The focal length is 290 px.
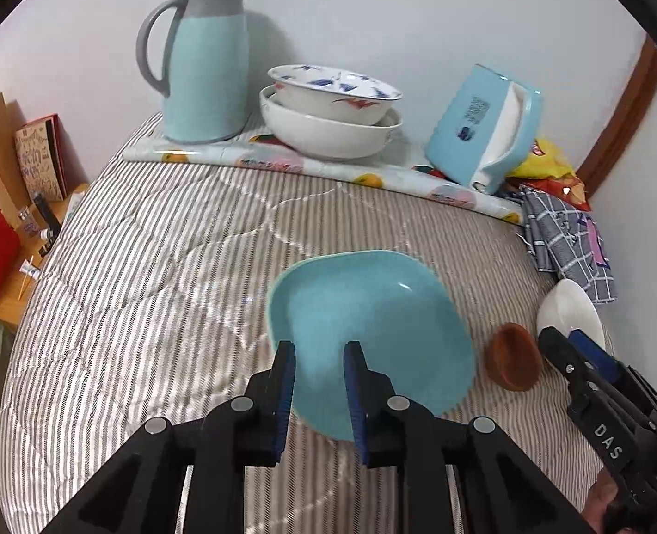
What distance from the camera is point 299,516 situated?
0.459 ft

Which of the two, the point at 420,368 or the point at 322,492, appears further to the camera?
the point at 420,368

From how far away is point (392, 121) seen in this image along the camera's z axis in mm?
353

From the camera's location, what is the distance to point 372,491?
15.9cm

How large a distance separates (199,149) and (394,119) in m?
0.264

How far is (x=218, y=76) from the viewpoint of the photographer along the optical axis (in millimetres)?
281

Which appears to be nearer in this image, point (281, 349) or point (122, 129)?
point (281, 349)

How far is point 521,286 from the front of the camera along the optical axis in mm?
322

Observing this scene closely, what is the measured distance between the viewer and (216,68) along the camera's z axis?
0.272m

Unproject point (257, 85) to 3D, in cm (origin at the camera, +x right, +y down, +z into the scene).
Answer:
(-11.7, -31.0, 40.2)

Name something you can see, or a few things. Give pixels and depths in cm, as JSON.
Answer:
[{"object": "teal tissue box", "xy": [481, 128], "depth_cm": 33.5}, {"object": "square teal plate", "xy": [370, 327], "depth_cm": 23.0}, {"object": "teal thermos jug", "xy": [205, 58], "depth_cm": 25.4}]

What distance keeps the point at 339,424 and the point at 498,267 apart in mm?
295

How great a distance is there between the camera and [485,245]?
0.349m

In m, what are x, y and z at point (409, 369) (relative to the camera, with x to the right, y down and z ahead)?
(0.065, 0.080, 0.208)

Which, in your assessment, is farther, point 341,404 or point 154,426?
point 341,404

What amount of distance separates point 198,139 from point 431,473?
1.362 ft

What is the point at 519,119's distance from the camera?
0.276m

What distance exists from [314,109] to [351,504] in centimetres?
38.1
